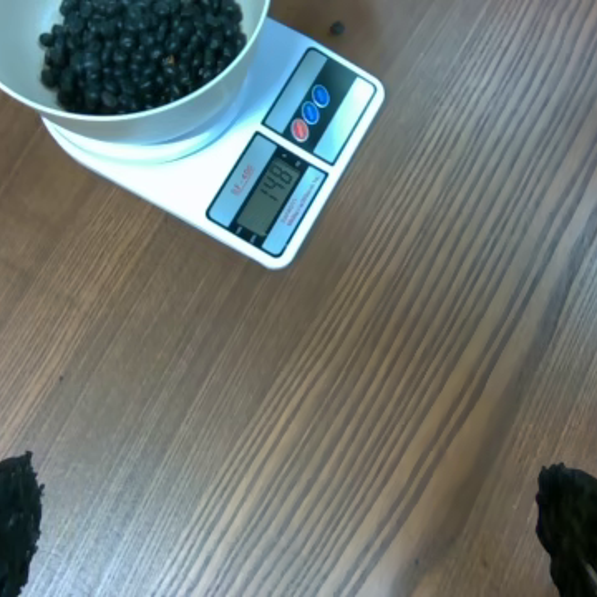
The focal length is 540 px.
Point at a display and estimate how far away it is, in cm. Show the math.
Position in the image: (276, 184)
Edges: (250, 230), (288, 164)
Span in the image = √((288 − 250)² + (230 − 164)²) = 76 px
Actual span ≈ 5.1 cm
Distance from the camera = focal length × actual span / span in the image = 540 × 5.1 / 76 = 36.2 cm
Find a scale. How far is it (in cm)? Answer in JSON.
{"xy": [242, 176], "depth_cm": 34.6}
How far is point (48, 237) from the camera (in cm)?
35.6
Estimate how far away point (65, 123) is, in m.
0.271
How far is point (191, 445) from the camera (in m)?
0.338
